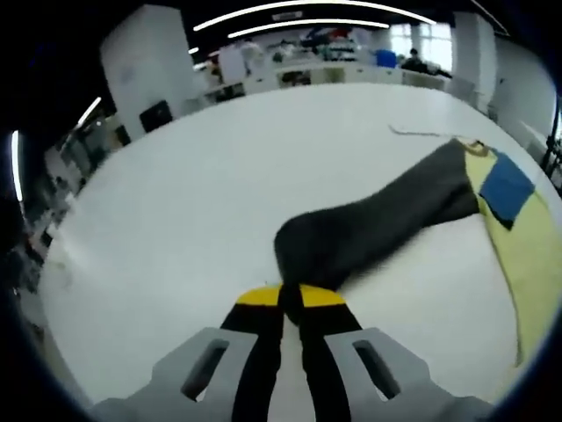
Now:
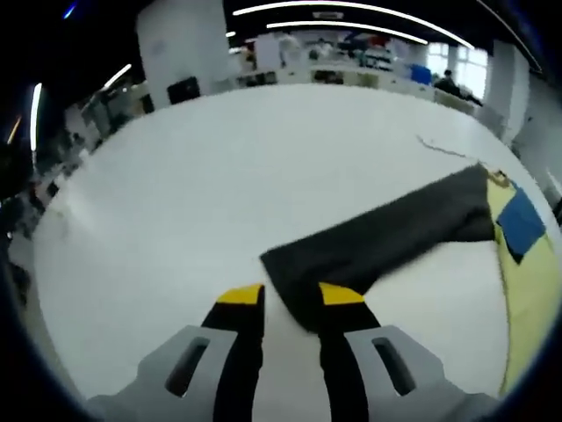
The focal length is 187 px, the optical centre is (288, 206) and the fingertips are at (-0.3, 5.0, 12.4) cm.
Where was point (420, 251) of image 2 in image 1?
[405, 240]
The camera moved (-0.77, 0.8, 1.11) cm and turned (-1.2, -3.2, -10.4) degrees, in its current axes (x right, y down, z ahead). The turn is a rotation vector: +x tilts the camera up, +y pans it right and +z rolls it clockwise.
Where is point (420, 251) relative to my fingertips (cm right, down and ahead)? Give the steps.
Match in image 1: (405, 240)
Lens distortion: too large to triangulate
Depth ≈ 13.8 cm
Right of the camera ≈ 12.3 cm
Down from the camera ≈ 4.2 cm
Offset = (right, down, depth) - fingertips = (12.3, 4.2, 13.8) - (-0.3, 5.0, 12.4) = (12.6, -0.8, 1.4) cm
If I closed now, would that point be between the fingertips? no
